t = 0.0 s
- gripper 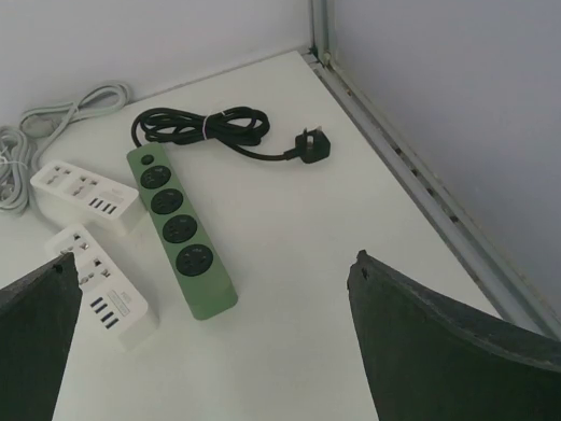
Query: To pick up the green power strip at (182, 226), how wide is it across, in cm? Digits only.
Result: 4.2
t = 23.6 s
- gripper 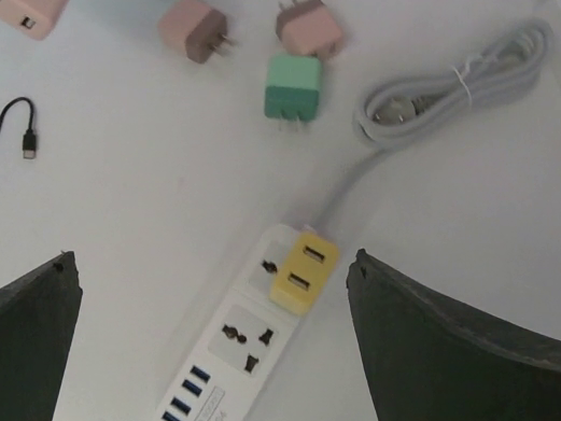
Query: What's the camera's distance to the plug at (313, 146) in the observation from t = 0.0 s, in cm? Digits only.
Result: 53.7
